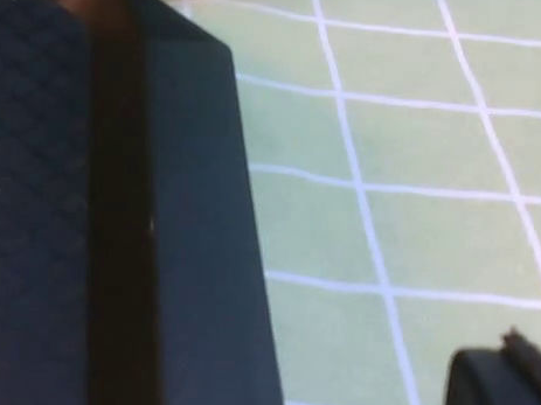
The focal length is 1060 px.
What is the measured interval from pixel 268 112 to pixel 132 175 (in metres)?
0.071

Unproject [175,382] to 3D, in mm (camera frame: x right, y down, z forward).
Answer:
(-20, 38, 226)

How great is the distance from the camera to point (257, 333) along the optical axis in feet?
0.786

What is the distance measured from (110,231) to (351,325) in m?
0.068

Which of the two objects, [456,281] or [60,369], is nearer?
[60,369]

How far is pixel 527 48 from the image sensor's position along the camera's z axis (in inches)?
15.10

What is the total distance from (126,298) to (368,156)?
104mm

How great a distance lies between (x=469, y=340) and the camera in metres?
0.288

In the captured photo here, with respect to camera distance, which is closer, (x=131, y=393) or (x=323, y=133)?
(x=131, y=393)

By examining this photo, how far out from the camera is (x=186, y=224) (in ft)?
0.840

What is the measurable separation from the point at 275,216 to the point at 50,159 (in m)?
0.066

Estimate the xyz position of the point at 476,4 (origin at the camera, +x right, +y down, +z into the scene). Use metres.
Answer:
(0.075, -0.073, 0.397)

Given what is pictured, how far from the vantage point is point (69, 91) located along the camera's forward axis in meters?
0.315

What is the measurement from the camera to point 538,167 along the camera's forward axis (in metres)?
0.342

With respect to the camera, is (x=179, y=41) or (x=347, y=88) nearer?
(x=179, y=41)

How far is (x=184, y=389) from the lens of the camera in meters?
0.225

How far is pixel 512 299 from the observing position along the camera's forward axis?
30.2cm
